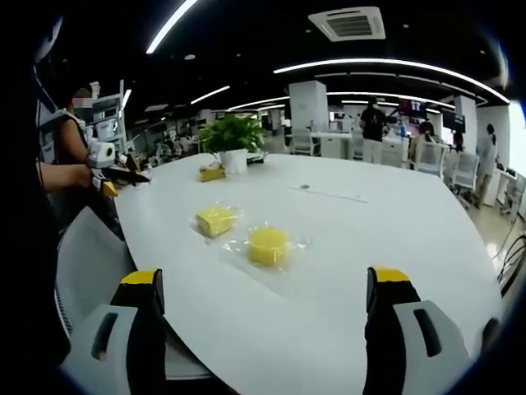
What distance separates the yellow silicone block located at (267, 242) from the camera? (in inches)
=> 12.2
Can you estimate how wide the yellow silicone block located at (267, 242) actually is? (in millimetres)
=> 73
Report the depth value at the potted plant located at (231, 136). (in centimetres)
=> 82.2
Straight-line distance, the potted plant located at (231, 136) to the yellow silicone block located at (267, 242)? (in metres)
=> 0.659
